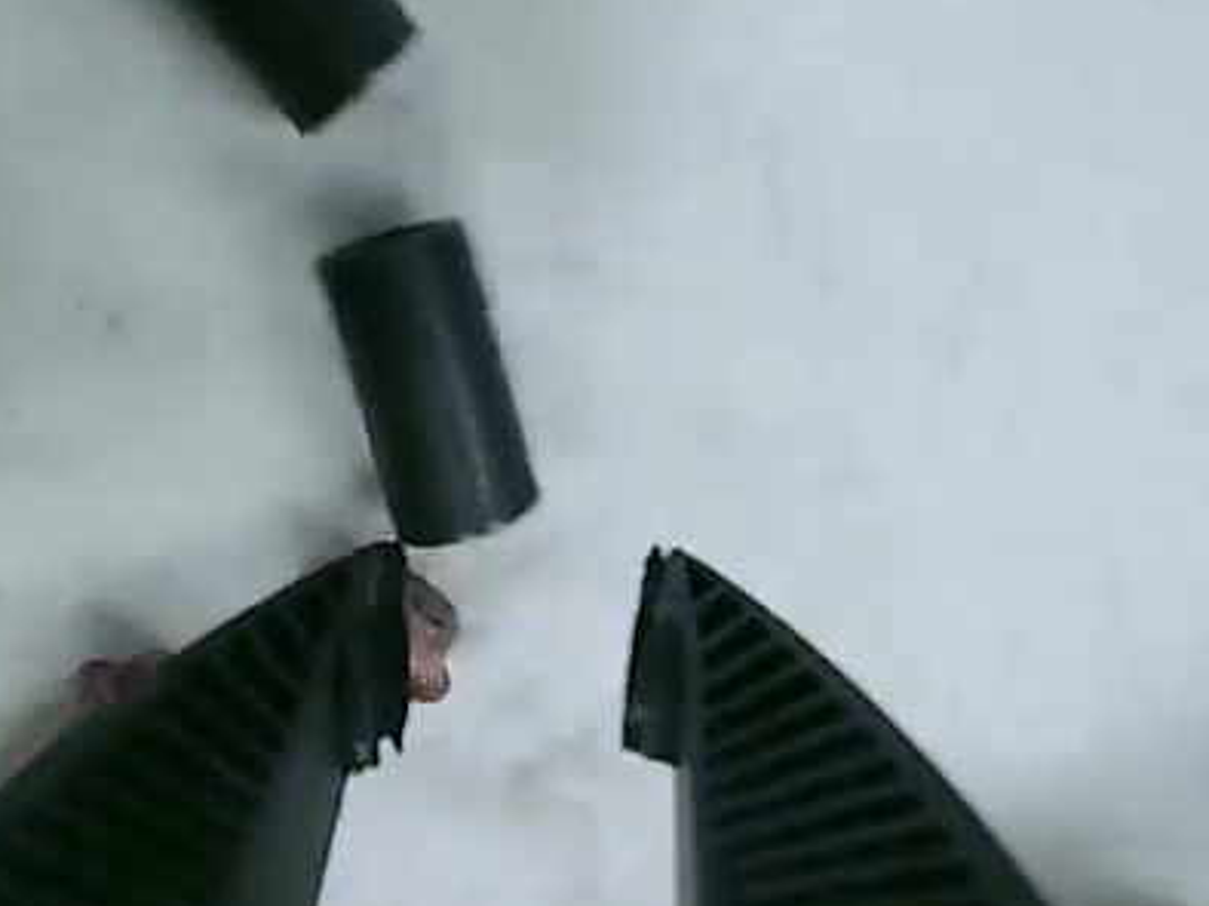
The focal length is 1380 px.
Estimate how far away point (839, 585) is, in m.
0.19
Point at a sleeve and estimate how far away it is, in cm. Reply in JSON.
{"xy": [424, 382], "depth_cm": 15.2}
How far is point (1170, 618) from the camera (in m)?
0.20
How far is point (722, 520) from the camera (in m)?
0.18
